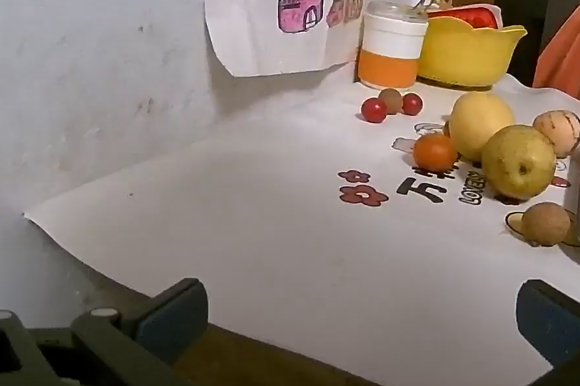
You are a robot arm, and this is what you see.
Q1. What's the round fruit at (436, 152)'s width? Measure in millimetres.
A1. Side to side, the width of the round fruit at (436, 152) is about 34 millimetres.

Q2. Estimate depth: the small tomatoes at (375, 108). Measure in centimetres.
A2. In this image, the depth of the small tomatoes at (375, 108) is roughly 46.5 centimetres.

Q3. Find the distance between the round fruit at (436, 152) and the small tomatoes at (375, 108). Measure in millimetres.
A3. The straight-line distance between the round fruit at (436, 152) and the small tomatoes at (375, 108) is 123 millimetres.

